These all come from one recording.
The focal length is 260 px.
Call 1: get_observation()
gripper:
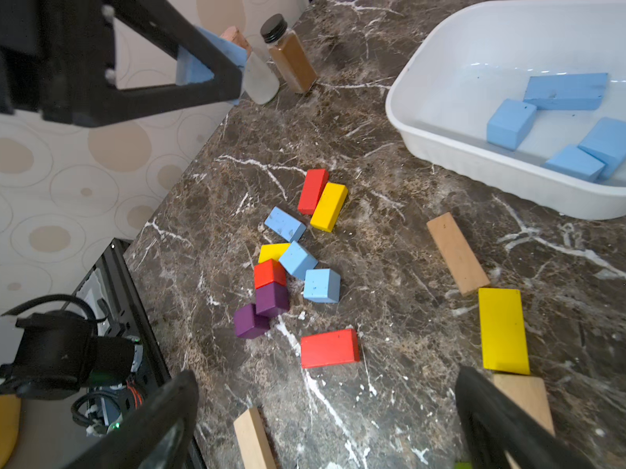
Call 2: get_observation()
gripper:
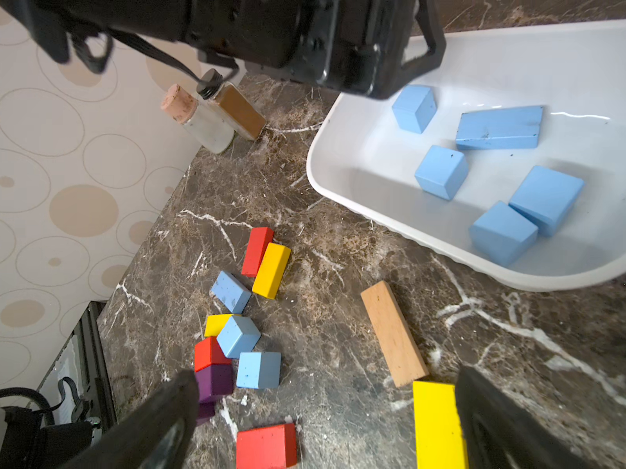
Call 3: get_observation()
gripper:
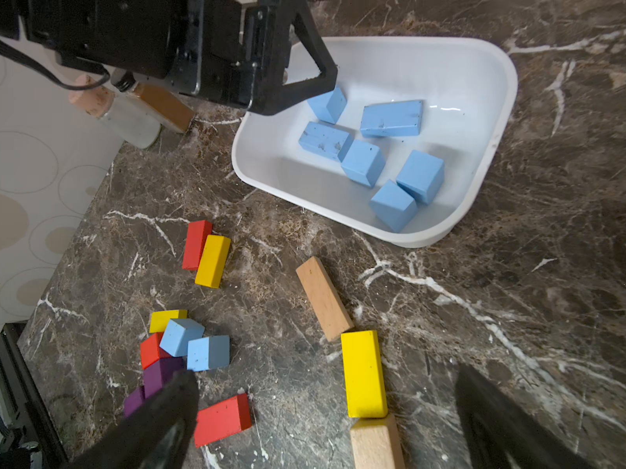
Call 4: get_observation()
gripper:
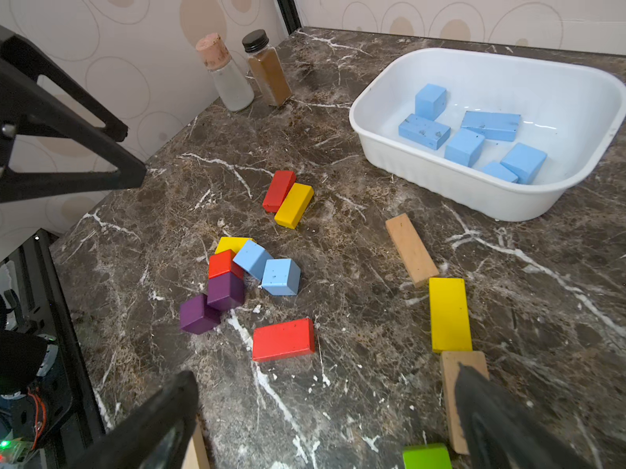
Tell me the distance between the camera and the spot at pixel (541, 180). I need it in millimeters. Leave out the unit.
267
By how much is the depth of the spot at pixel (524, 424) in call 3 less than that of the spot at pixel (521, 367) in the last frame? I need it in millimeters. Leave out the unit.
137
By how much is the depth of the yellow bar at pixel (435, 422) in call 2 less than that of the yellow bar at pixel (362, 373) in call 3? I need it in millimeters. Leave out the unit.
43
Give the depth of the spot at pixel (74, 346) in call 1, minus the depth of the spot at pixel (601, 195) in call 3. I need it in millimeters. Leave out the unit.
152
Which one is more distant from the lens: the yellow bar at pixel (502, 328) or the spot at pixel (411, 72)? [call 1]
spot at pixel (411, 72)
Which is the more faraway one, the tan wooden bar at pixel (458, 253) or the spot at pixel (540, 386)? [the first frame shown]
tan wooden bar at pixel (458, 253)
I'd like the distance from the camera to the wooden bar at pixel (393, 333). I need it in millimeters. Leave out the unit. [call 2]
210
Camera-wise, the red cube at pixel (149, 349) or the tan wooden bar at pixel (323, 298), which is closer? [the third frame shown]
tan wooden bar
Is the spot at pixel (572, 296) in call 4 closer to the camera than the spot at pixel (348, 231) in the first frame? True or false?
True.
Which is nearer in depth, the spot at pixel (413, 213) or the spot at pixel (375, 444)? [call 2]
spot at pixel (375, 444)
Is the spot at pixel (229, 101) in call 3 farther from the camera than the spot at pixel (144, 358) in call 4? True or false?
False.
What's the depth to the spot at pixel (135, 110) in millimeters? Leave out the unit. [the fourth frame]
572
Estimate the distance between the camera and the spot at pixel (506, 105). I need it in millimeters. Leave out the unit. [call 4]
313
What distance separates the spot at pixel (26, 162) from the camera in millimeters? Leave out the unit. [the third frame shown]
510
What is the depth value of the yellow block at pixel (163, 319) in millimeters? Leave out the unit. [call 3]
343
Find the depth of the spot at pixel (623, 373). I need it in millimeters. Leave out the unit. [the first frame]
174
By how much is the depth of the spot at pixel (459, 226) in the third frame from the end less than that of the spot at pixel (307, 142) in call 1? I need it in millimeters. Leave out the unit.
208
